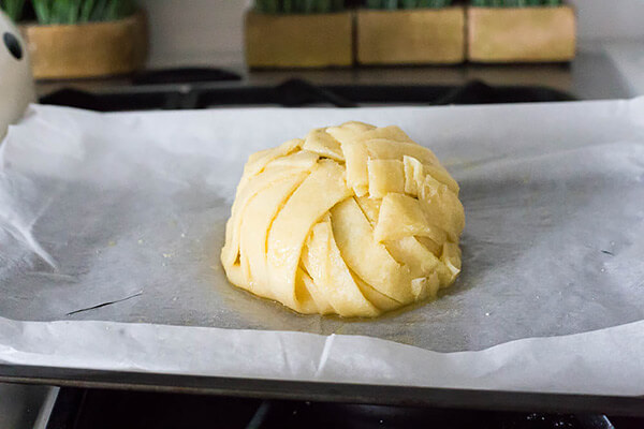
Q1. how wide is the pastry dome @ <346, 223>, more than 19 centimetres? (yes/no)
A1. No.

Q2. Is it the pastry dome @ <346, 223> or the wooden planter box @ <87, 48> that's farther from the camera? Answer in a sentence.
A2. The more distant is the wooden planter box.

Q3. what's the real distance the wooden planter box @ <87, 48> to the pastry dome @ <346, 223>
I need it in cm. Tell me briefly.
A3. Around 41.8 centimetres, point to point.

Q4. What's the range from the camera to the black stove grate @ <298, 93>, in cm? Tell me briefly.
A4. Maybe 87.7 centimetres.

